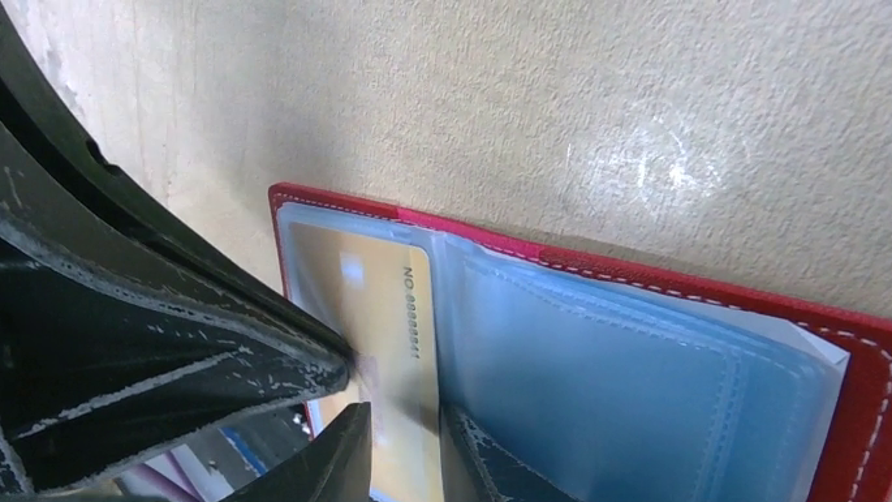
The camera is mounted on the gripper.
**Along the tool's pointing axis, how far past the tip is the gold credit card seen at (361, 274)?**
2.9 centimeters

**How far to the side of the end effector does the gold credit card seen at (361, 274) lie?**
1.1 centimeters left

